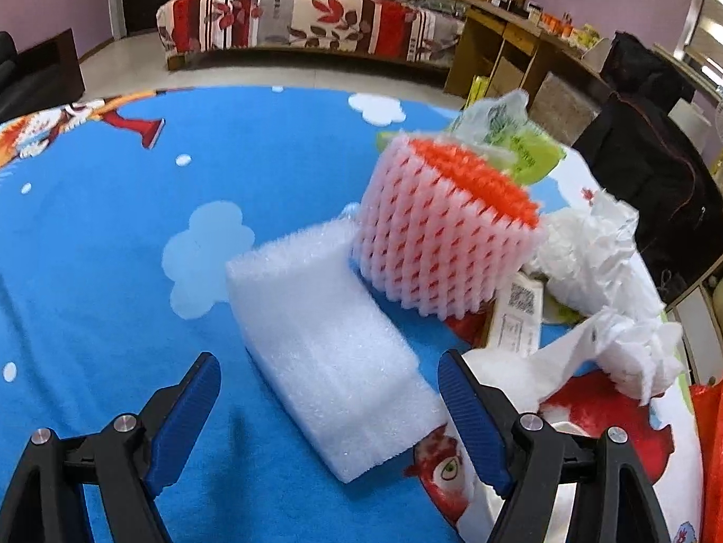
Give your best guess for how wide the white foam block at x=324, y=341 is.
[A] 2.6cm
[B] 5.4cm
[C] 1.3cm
[B] 5.4cm
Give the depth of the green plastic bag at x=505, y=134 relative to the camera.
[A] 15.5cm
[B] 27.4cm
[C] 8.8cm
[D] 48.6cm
[A] 15.5cm
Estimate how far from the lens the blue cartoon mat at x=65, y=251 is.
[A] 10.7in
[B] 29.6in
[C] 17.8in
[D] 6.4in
[D] 6.4in
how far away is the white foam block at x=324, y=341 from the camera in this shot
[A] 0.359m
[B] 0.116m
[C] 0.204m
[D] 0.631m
[B] 0.116m
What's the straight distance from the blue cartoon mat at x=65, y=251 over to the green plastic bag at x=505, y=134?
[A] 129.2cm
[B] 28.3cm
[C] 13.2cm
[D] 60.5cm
[B] 28.3cm
